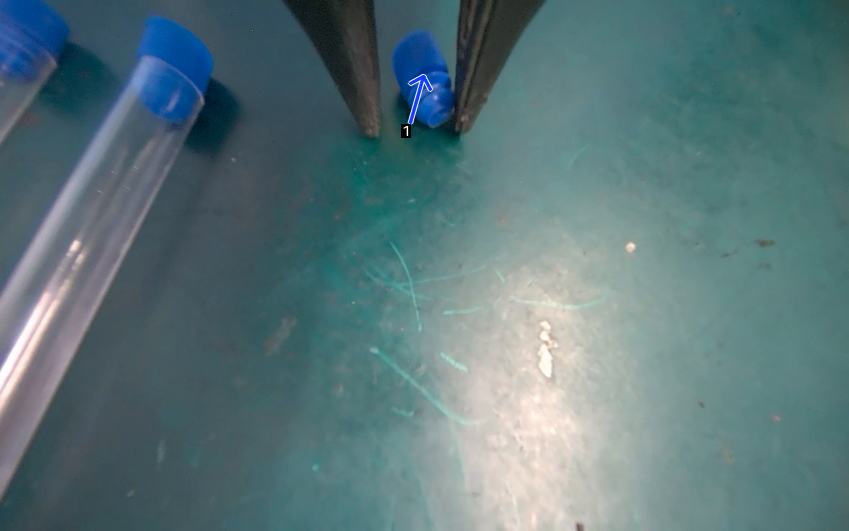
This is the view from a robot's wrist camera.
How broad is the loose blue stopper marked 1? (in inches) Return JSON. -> {"result_in": 0.6}
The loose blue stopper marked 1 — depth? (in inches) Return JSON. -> {"result_in": 3.5}
